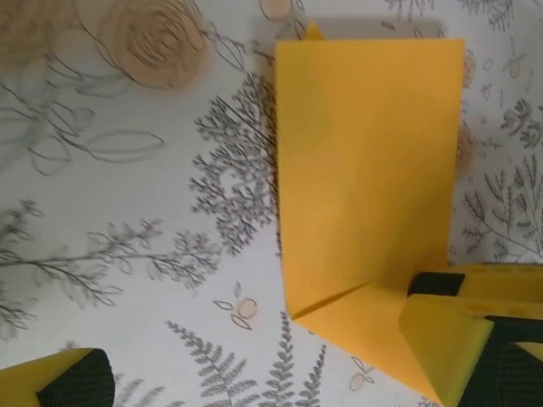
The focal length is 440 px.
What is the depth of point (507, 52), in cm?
22.3
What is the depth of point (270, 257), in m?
0.154
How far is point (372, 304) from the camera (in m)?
0.188
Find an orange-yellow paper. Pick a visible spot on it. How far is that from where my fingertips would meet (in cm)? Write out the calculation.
Where the fingertips would meet: pixel (304, 364), depth ≈ 9.4 cm
Orange-yellow paper: pixel (370, 107), depth ≈ 16.8 cm
Forward = object depth − fingertip depth = 16.8 − 9.4 = 7.4 cm
Right of the fingertips ≈ 2.7 cm
Down from the fingertips ≈ -7.2 cm
Distance = √(forward² + right² + down²) = √(7.4² + 2.7² + (-7.2)²) = 10.7 cm
